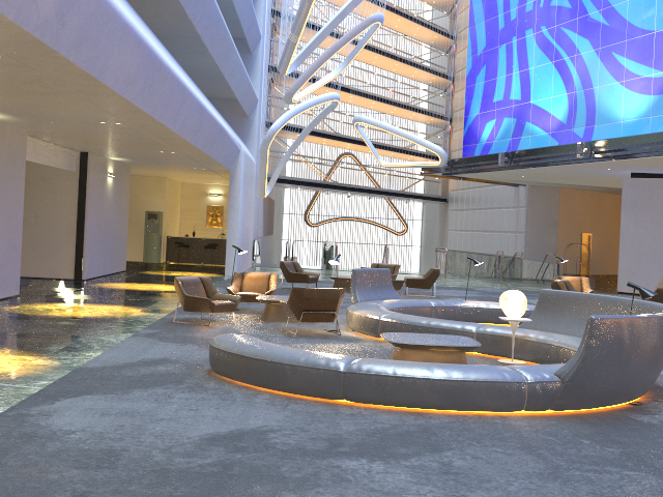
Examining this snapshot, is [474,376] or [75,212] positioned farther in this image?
[75,212]

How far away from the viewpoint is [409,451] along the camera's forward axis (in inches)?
282

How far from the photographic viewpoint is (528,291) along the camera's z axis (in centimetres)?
2952

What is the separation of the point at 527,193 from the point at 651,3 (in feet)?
56.1

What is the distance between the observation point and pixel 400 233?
59.1 meters

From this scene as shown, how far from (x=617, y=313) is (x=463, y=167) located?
25.5 meters

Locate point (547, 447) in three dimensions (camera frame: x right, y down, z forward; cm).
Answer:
(176, 163, 757)

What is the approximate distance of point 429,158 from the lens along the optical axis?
184 ft

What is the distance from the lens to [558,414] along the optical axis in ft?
29.6

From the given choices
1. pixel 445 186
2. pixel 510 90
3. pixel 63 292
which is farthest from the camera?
pixel 445 186

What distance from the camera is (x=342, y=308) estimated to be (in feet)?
65.1

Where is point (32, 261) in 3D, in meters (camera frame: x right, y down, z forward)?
(-7.99, 0.35, 24.41)

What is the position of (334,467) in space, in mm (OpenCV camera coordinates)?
(18, 1562, 6590)

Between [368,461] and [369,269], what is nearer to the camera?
[368,461]

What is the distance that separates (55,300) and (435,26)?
138ft

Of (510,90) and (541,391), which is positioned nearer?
(541,391)

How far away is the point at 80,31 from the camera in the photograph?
10076 mm

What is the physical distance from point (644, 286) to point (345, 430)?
2514 centimetres

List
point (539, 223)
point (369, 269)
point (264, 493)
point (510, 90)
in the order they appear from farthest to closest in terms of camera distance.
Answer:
point (539, 223), point (510, 90), point (369, 269), point (264, 493)

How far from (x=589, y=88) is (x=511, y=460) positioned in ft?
84.3

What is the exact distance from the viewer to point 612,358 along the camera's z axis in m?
9.09

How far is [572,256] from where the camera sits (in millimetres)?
45478

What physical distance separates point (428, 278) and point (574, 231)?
22.9 m
